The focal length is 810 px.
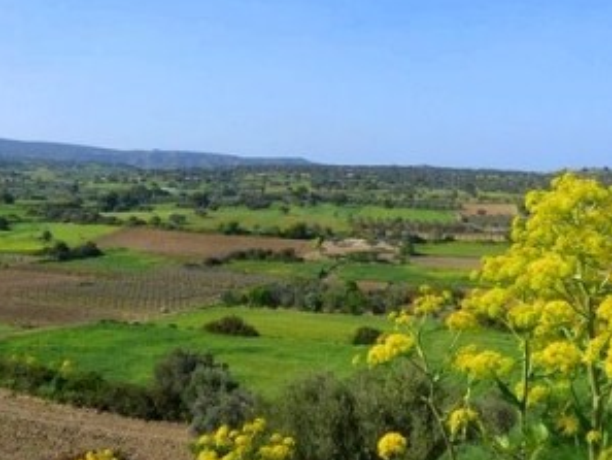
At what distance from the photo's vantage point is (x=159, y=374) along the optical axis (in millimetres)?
40241

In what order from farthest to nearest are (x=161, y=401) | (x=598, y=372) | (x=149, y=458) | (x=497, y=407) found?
(x=161, y=401), (x=149, y=458), (x=497, y=407), (x=598, y=372)

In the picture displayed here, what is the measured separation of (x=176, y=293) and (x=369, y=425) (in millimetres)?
54881

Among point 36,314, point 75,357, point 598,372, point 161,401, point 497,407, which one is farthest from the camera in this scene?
point 36,314

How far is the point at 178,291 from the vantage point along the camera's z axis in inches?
2856

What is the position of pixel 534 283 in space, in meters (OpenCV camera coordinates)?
(1.93, 0.45, 6.94)

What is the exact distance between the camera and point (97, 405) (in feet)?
127

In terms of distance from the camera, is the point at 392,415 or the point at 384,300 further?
the point at 384,300

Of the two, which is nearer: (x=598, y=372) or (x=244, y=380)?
(x=598, y=372)

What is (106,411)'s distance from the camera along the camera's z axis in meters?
38.3

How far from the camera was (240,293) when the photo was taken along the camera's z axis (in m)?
71.0

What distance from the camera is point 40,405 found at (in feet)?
128

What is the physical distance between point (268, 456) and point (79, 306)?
58709 mm

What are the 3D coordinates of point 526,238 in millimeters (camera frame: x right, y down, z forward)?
(2042, 71, 7598)

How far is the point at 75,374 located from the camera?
42.7m

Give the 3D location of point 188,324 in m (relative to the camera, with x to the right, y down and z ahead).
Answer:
(-8.35, 6.68, 57.37)

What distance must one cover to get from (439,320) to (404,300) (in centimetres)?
5570

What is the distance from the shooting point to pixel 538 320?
23.2 ft

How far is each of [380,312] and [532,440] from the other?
5677 centimetres

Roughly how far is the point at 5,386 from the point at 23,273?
38976 mm

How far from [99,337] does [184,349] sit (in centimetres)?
932

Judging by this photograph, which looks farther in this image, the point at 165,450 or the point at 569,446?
the point at 165,450

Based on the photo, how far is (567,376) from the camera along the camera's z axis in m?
7.20
